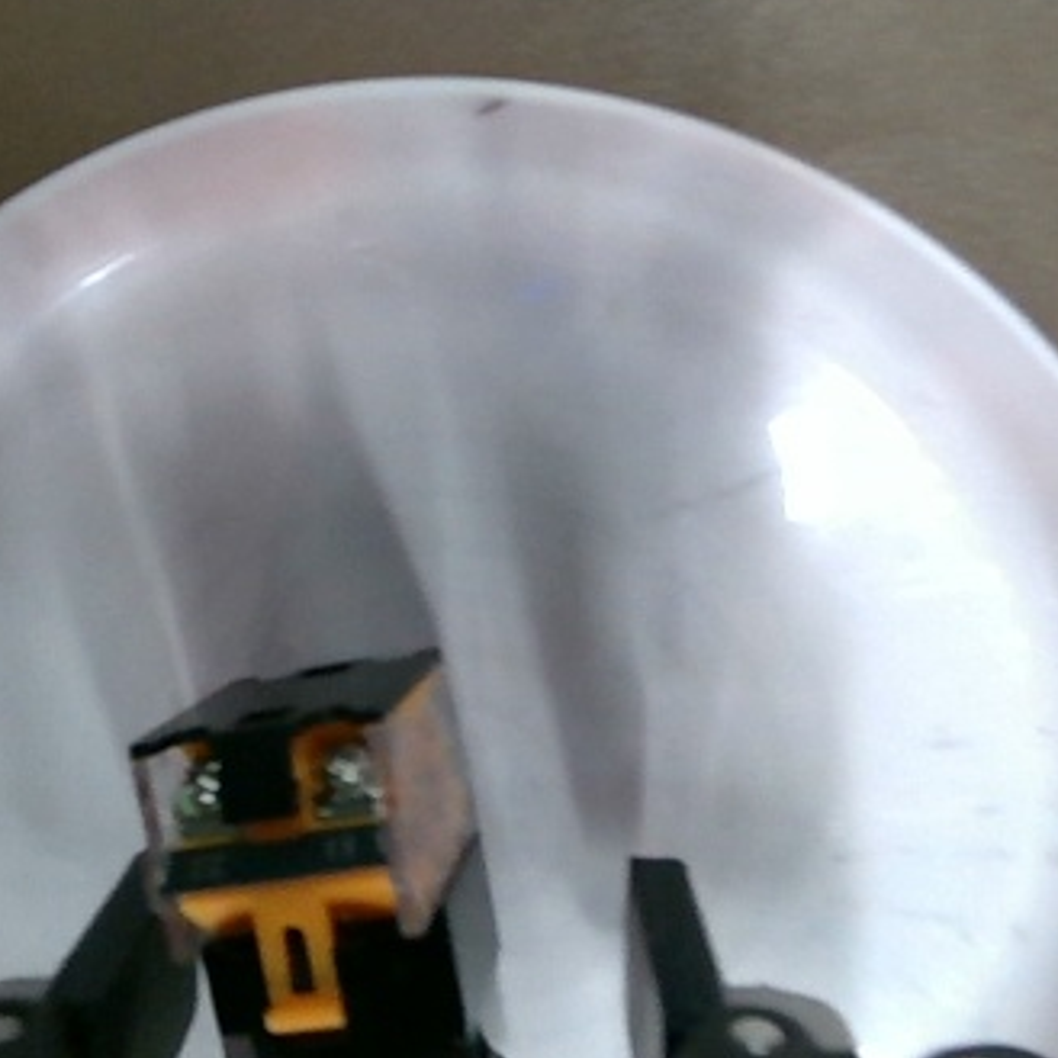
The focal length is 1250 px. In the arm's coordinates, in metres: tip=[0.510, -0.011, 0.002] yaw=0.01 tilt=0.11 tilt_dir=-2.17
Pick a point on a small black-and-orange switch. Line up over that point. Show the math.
Small black-and-orange switch: at (316, 902)
Spot straight below the gripper: (418, 924)
Error right in the picture: about -0.007 m
Error up in the picture: about 0.020 m
Picture right, in the arm's axes = (cos(yaw), sin(yaw)) = (cos(0.01), sin(0.01)) = (1.000, 0.010)
Picture up, in the arm's axes = (-sin(yaw), cos(yaw)) = (-0.010, 1.000)
Move = error right * picture right + error up * picture up = -0.007 * (1.000, 0.010) + 0.020 * (-0.010, 1.000) = (-0.007, 0.020) m
New position = tip + move = (0.510, -0.011) + (-0.007, 0.020) = (0.503, 0.009) m
Distance to move = sqrt((-0.007)^2 + 0.020^2) = 0.021 m
Lined up to begin with (within 0.02 m)? 0.021 >= 0.02, so no
